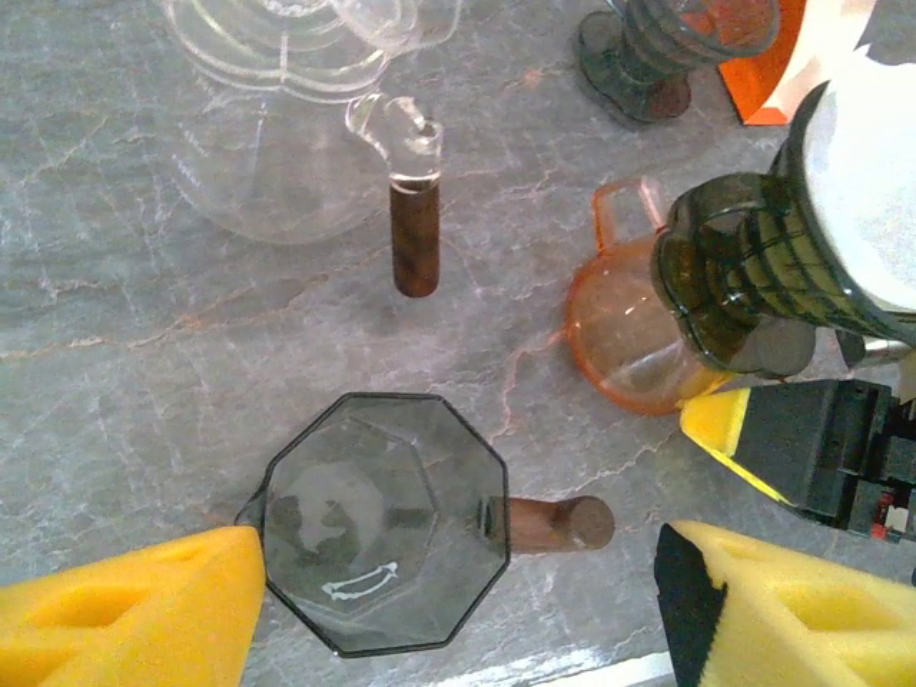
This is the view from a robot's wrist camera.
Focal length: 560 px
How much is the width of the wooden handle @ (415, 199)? 2.0 centimetres.
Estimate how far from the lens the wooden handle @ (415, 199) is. 22.5 centimetres.
